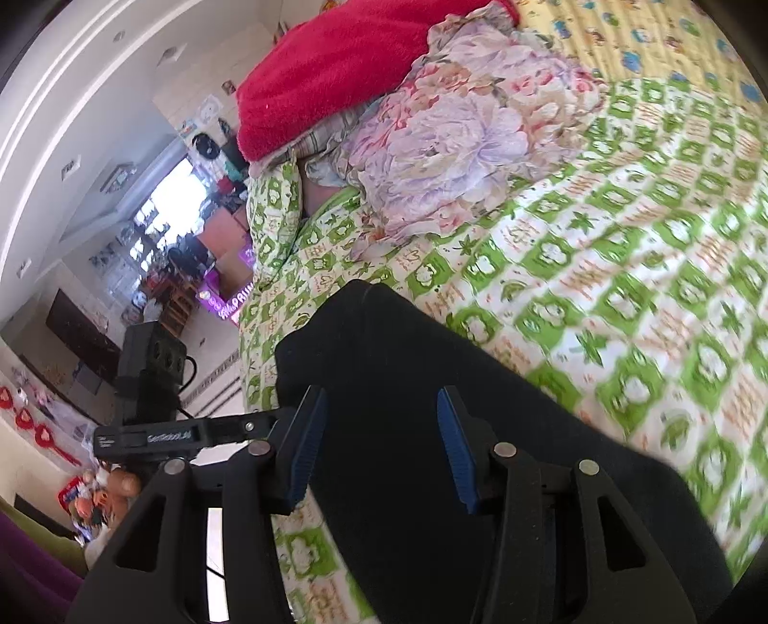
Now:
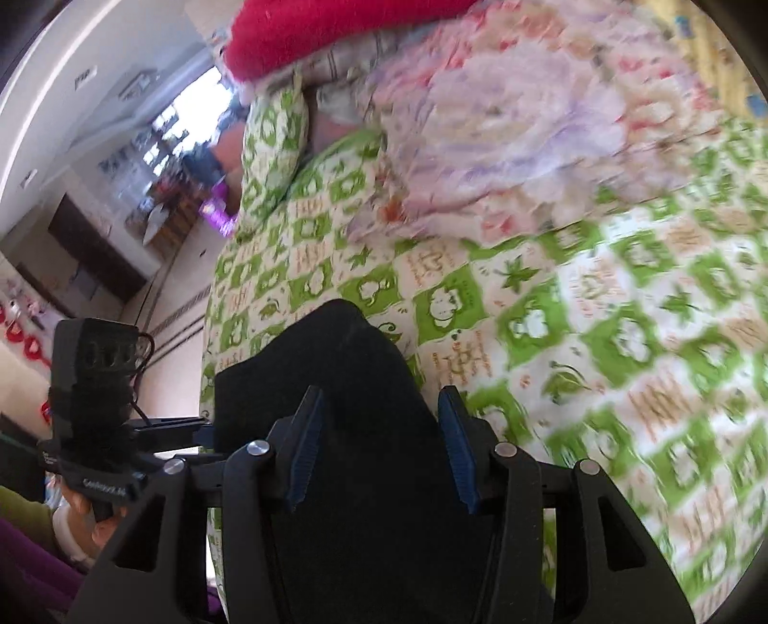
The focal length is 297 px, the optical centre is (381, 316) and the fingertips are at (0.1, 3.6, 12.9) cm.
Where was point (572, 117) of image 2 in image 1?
[486, 139]
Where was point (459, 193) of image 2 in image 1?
[421, 210]
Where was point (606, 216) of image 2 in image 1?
[519, 192]
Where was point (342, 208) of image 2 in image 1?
[341, 245]
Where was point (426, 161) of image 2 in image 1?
[395, 196]
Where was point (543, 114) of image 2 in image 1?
[465, 144]
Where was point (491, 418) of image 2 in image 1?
[472, 324]
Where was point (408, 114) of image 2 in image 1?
[376, 167]
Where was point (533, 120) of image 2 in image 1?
[459, 150]
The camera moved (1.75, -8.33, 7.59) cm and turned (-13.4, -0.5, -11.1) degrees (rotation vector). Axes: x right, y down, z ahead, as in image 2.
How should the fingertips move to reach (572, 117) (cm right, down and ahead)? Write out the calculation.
In image 1: (486, 139)
Lens distortion: too large to triangulate
Estimated depth ~ 15.9 cm
Right of the camera ~ 15.4 cm
Down from the camera ~ -15.9 cm
Offset = (right, down, depth) - fingertips = (15.4, -15.9, 15.9) - (0.1, 3.6, 12.9) = (15.3, -19.5, 3.0) cm
If I closed now, would that point be between the fingertips? no
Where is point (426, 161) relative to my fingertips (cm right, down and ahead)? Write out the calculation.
In image 1: (395, 196)
Lens distortion: too large to triangulate
Estimated depth ~ 20.6 cm
Right of the camera ~ 3.5 cm
Down from the camera ~ -12.0 cm
Offset = (right, down, depth) - fingertips = (3.5, -12.0, 20.6) - (0.1, 3.6, 12.9) = (3.4, -15.6, 7.7) cm
If I closed now, would that point be between the fingertips? no
